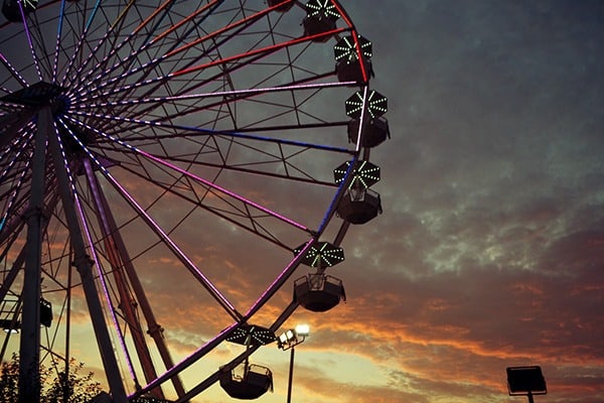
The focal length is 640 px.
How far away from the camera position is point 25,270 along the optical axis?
539 inches

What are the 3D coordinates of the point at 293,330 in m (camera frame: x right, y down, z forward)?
(-0.29, 4.46, 22.17)

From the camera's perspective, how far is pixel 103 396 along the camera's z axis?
44.8 feet

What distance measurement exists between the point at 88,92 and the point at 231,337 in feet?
27.3

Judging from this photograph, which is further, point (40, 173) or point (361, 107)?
point (361, 107)

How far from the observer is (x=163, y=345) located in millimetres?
20250

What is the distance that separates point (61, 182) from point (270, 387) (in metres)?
9.29

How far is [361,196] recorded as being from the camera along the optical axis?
20.7m

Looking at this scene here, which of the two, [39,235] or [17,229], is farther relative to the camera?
[17,229]

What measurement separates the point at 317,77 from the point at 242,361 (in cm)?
974

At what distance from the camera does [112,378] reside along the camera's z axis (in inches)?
520

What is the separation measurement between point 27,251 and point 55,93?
5.57m

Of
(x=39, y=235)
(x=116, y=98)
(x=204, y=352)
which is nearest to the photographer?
(x=39, y=235)

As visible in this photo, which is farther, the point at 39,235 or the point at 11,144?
the point at 11,144

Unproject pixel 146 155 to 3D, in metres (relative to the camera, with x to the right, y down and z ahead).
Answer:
(-4.81, -1.42, 19.92)

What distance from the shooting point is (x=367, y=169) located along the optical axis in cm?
2081

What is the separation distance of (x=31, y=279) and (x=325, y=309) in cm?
912

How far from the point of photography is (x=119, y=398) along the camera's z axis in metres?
13.0

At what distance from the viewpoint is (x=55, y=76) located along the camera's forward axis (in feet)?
64.3

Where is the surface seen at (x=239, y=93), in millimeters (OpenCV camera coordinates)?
(-1893, -3256, 19359)

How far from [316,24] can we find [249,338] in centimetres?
1090

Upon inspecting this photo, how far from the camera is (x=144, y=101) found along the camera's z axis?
18.9 meters

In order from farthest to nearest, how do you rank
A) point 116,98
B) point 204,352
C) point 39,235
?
point 116,98, point 204,352, point 39,235
